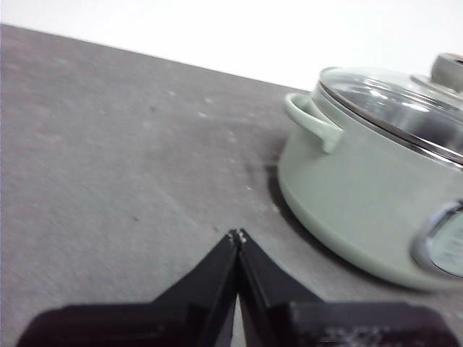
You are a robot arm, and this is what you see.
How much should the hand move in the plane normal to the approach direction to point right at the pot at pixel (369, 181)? right: 10.9 cm and down: 2.9 cm
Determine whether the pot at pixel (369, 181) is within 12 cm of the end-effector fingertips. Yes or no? no
